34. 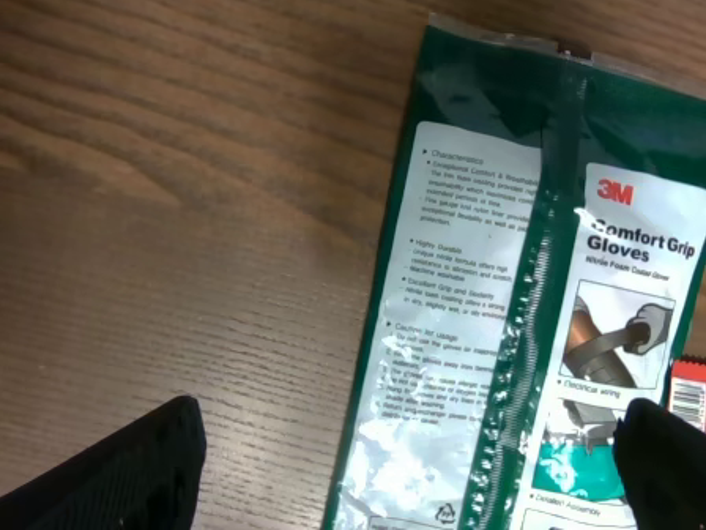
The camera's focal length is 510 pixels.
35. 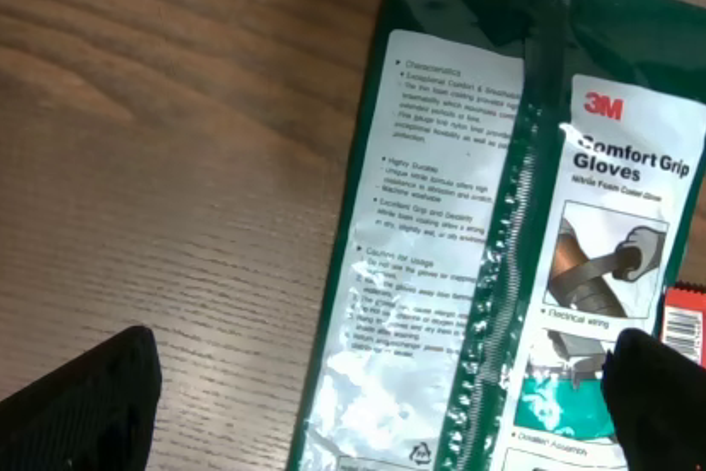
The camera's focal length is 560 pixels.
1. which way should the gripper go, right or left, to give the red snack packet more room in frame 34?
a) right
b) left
b
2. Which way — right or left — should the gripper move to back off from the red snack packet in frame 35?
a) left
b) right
a
